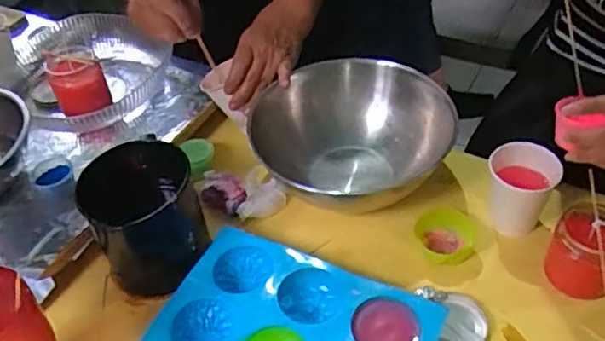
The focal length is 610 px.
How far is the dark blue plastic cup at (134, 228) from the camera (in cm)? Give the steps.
Endpoints: (106, 151), (175, 290)
Physical size ≈ 16.9 cm
Size in pixels = √((175 - 106)² + (290 - 151)²) = 155 px
Distance from the camera = focal length × physical size / size in pixels = 610 × 16.9 / 155 = 66.5 cm
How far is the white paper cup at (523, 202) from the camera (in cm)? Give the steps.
Endpoints: (524, 141), (524, 234)
Physical size ≈ 10.4 cm
Size in pixels = 234 - 141 = 93 px
Distance from the camera = focal length × physical size / size in pixels = 610 × 10.4 / 93 = 68.2 cm
